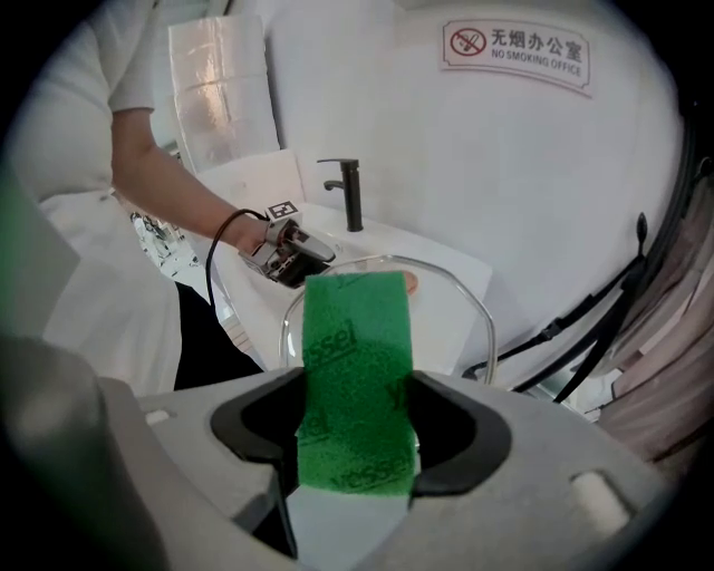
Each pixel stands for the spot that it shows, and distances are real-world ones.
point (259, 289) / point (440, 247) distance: 395 millimetres
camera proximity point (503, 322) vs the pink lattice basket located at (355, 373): not in view
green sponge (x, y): (354, 378)
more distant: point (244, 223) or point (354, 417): point (244, 223)
